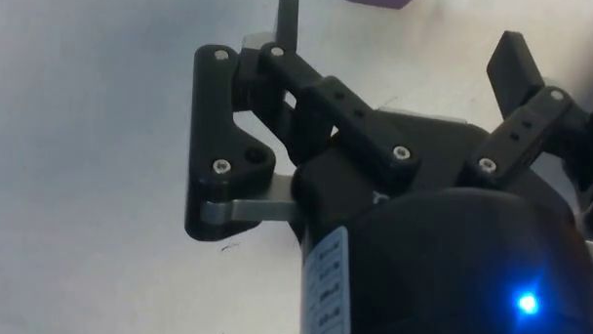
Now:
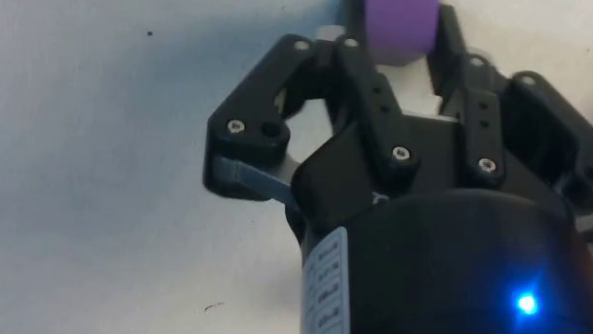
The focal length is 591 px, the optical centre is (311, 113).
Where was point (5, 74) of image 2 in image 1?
[50, 11]
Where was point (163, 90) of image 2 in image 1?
[189, 29]
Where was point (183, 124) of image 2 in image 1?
hidden
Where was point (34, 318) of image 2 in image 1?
[63, 257]
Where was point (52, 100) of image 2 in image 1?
[90, 37]
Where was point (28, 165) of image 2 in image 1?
[66, 101]
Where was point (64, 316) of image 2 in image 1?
[91, 255]
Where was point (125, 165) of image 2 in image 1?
[153, 103]
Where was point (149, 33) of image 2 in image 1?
out of view
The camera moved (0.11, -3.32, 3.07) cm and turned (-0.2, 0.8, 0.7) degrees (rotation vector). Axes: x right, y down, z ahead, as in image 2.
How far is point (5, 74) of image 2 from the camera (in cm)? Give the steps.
Match in image 1: (50, 11)
Lens distortion: small
Corrected for the turn = (50, 11) rotated by (0.2, -0.8, -0.7) degrees = (39, 11)
Shift in y = 11 − 74 = -63 px
Pixels from centre = 11 − 113 = -102 px
Depth = (focal length × move down − pixels from centre × move ahead) / shift = (591 × (-3.32) − (-102) × 3.07) / (-63) = (-1962.12 − (-313.14)) / (-63) = -1648.98 / (-63) = 26.2 cm
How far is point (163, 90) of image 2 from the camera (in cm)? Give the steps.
Match in image 1: (189, 29)
Lens distortion: small
Corrected for the turn = (189, 29) rotated by (0.2, -0.8, -0.7) degrees = (179, 28)
Shift in y = 28 − 90 = -62 px
Pixels from centre = 28 − 113 = -85 px
Depth = (focal length × move down − pixels from centre × move ahead) / shift = (591 × (-3.32) − (-85) × 3.07) / (-62) = (-1962.12 − (-260.95)) / (-62) = -1701.17 / (-62) = 27.4 cm
